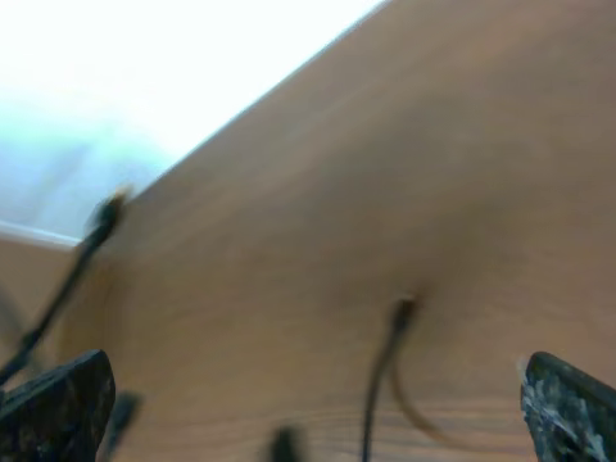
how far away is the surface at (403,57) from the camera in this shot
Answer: Maybe 38.2 centimeters.
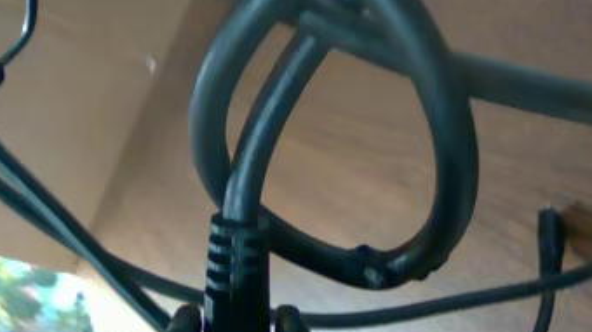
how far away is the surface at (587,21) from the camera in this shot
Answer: Maybe 33.7 centimeters.
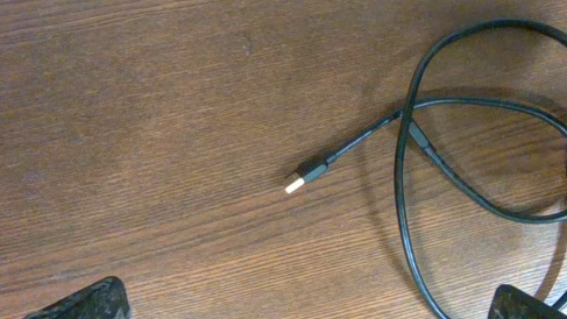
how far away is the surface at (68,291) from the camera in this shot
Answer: Maybe 25.5 centimeters.
